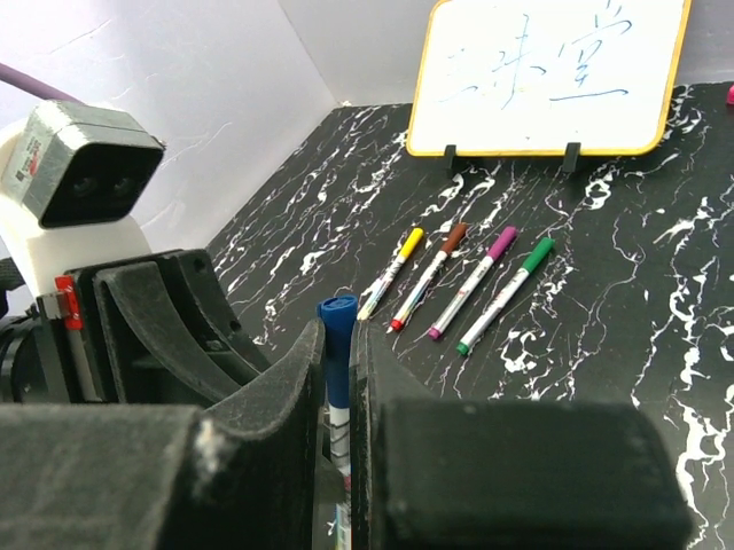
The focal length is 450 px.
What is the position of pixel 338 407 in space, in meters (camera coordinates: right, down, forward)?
(-0.010, 0.044, 0.154)

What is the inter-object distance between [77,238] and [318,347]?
0.119m

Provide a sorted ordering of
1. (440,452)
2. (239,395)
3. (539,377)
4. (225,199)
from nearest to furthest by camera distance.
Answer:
(440,452) → (239,395) → (539,377) → (225,199)

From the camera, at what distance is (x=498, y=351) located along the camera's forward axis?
38.8 cm

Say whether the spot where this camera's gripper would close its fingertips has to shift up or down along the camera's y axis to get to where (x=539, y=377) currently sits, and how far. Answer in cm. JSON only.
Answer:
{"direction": "down", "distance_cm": 6.1}

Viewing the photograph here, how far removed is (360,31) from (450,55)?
230 mm

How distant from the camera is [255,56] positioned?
0.784m

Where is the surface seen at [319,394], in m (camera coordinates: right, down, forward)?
(-0.010, 0.024, 0.094)

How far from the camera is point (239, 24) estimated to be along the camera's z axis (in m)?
0.753

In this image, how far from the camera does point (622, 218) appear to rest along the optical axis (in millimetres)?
417

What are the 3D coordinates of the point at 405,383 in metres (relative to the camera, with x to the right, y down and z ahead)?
(0.008, 0.021, 0.091)

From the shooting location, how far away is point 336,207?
654 mm

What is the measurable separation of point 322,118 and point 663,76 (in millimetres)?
622

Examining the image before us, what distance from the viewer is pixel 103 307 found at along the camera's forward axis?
0.158 m

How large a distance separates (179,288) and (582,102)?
449 millimetres

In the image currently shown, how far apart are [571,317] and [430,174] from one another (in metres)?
0.295

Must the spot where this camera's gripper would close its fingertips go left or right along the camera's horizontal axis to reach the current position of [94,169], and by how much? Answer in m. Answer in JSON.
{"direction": "left", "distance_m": 0.088}

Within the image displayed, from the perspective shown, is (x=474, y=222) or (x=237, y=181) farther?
(x=237, y=181)

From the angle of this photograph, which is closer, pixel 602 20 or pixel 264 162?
pixel 602 20

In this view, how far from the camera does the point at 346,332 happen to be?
5.62 inches

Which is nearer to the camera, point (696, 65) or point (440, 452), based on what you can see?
point (440, 452)

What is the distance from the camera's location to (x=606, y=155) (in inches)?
17.47

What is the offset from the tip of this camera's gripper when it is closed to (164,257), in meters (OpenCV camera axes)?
(-0.078, -0.026, 0.040)

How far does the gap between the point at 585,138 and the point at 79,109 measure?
0.448 m

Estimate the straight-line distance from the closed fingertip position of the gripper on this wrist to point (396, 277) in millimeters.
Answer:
358

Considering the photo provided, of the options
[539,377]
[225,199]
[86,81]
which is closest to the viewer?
[539,377]

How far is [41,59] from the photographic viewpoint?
1.924 feet
